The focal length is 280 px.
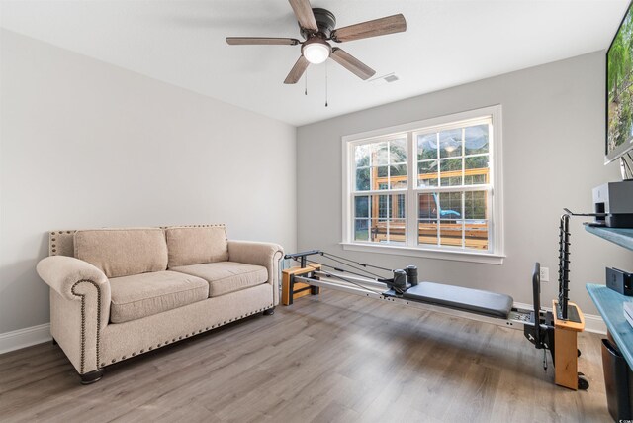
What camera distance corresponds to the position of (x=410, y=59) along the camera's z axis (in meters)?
2.61

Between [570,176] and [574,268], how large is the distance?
2.74 feet

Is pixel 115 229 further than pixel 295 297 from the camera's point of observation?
No

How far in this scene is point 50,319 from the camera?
7.43ft

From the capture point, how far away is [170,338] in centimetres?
208

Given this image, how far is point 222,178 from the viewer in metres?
3.62

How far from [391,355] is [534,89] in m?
2.80

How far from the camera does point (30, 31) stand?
2.20m

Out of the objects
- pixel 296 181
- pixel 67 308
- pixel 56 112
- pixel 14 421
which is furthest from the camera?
pixel 296 181

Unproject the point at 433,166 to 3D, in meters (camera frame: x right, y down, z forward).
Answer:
(1.42, -0.54, 3.42)

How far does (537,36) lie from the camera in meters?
2.26

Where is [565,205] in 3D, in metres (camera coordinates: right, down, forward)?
(2.28, -0.05, 2.59)

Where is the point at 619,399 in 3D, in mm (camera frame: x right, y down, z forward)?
(1413, 876, 1313)

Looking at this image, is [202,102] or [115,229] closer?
[115,229]

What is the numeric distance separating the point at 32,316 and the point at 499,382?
3448 mm

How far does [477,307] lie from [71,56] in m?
3.91

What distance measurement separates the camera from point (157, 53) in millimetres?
2523

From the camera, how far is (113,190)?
8.88 ft

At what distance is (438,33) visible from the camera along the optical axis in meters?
2.21

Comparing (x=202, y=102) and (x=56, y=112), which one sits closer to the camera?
(x=56, y=112)

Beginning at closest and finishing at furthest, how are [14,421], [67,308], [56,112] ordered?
[14,421]
[67,308]
[56,112]

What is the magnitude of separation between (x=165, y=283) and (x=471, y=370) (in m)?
2.22

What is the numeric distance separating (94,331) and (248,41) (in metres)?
2.07
